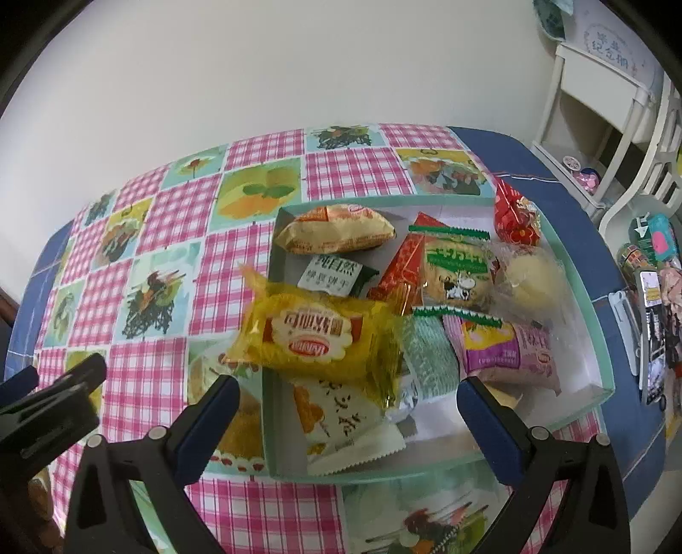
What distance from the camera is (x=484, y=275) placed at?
0.160 metres

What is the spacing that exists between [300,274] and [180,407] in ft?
0.525

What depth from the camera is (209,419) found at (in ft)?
0.252

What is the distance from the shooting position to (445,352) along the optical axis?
166mm

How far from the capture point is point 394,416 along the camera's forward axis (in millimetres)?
158

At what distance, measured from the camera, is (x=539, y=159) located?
0.356 meters

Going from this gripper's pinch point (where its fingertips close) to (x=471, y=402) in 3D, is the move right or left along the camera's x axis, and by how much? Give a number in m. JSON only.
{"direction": "right", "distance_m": 0.048}

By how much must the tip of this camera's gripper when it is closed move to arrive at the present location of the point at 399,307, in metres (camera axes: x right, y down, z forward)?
(0.031, -0.032, 0.027)

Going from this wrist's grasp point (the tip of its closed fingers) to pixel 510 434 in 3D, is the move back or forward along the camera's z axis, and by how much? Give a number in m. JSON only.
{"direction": "back", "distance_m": 0.067}

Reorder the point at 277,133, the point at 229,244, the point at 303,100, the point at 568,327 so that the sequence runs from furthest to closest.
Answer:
the point at 277,133 > the point at 303,100 > the point at 229,244 > the point at 568,327

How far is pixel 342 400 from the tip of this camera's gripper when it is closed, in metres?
0.043

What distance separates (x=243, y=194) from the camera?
29.4 centimetres

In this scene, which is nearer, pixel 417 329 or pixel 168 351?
pixel 417 329

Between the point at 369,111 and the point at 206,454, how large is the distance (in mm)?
480

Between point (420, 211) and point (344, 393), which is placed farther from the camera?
point (420, 211)

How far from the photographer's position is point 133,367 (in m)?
0.195

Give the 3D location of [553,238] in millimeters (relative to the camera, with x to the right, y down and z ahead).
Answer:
(230, -68, 217)

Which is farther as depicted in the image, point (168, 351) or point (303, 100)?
point (303, 100)

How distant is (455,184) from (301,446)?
12.89 inches

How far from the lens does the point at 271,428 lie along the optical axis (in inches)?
6.09

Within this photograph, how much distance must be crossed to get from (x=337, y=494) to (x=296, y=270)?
0.185m

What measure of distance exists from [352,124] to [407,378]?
0.412 metres

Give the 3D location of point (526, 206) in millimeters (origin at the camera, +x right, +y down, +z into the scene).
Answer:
(182, -93, 206)

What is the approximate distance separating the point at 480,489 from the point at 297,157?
0.423 metres

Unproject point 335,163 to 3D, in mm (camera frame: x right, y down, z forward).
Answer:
(-13, -180, 311)

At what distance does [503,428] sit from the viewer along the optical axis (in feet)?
0.215

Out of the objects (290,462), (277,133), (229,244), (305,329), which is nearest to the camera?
(305,329)
